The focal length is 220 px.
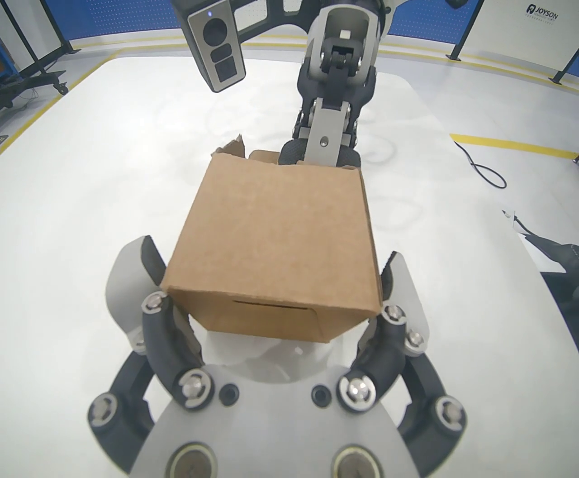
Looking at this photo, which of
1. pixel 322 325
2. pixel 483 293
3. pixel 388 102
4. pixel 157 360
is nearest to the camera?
pixel 157 360

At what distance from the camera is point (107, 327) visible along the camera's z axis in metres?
0.140

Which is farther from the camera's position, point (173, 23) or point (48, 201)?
point (173, 23)

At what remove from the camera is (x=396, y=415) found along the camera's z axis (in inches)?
4.78

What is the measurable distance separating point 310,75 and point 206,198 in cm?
10.8

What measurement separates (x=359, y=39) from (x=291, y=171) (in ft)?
0.354

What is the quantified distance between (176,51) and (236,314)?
303.9cm

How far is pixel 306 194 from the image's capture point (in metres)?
0.105

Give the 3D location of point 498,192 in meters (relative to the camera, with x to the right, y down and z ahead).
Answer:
(1.187, -0.270, 1.080)

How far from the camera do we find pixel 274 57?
2038mm

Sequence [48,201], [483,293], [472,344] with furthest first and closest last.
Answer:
[48,201] > [483,293] > [472,344]

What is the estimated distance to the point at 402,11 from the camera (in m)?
1.991

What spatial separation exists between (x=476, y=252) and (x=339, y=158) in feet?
0.529

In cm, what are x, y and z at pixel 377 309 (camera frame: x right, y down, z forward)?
(3.7, 2.5, 7.9)

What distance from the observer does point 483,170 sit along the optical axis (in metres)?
1.173

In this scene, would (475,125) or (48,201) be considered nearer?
(48,201)

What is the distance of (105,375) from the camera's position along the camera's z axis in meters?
0.125

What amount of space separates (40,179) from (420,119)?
0.500 meters

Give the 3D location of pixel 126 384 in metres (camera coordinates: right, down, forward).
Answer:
(-0.051, 0.048, 0.070)

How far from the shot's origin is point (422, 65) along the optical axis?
2.035 meters

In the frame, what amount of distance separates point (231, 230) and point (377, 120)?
323 millimetres

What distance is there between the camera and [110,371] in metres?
0.126

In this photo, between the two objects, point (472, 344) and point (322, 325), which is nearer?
point (322, 325)
